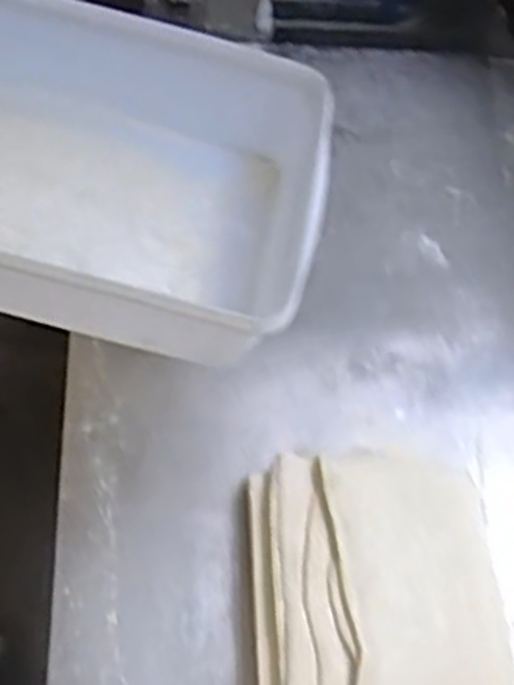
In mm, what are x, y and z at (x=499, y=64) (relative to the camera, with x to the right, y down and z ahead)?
(251, -292, 978)

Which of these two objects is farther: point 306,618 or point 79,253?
point 79,253

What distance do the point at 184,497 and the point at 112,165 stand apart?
250 millimetres

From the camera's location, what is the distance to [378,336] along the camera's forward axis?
29.74 inches

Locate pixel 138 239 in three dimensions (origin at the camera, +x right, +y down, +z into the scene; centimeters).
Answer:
(-8.7, -7.5, 65.8)

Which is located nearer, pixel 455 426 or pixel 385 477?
pixel 385 477

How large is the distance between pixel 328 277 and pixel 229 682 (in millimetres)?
339

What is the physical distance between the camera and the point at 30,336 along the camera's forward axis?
1.52 meters

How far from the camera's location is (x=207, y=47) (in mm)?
628

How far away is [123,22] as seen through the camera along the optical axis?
2.032ft

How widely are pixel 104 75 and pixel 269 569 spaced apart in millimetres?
362

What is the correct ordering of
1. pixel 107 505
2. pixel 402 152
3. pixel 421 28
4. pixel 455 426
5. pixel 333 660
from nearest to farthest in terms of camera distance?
pixel 333 660 → pixel 107 505 → pixel 455 426 → pixel 402 152 → pixel 421 28

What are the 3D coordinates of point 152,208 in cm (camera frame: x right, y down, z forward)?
(-7.7, -9.8, 65.8)

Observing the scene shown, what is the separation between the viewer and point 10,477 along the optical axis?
55.69 inches

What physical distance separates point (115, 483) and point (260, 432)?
0.12m

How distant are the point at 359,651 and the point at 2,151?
42.5 centimetres

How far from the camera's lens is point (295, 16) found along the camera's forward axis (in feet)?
3.38

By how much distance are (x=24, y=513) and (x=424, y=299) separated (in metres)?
0.83

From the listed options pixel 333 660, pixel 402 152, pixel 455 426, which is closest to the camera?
pixel 333 660

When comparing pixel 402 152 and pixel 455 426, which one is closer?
pixel 455 426

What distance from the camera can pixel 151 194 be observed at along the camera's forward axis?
0.66 metres

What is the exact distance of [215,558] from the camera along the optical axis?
635 millimetres

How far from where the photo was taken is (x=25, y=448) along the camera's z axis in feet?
4.74
